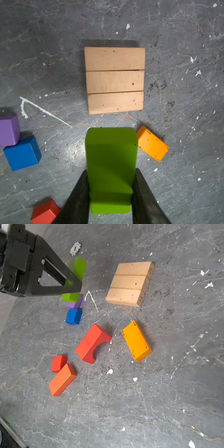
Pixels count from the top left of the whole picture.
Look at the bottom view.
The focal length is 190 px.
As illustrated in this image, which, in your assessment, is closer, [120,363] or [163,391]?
[163,391]

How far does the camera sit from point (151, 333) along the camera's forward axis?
301mm

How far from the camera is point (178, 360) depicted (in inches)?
10.22

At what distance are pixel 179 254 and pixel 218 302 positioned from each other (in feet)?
0.370

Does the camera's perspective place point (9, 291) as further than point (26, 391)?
No

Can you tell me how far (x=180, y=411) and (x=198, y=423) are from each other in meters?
0.024

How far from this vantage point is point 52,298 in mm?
520

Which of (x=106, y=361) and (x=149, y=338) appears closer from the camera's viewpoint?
(x=149, y=338)

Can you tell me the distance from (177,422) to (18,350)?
46.3cm

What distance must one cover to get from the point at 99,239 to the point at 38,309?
0.786 feet

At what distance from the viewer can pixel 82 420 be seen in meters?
0.324

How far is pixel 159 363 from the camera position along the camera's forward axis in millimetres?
275

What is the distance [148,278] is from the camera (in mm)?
335

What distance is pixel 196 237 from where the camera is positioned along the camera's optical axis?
1.019 feet

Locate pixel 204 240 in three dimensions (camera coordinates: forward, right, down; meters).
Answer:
(0.300, 0.146, -0.139)

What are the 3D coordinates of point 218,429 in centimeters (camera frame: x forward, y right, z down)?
(20.4, 12.2, 10.1)

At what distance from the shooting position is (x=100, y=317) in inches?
15.16
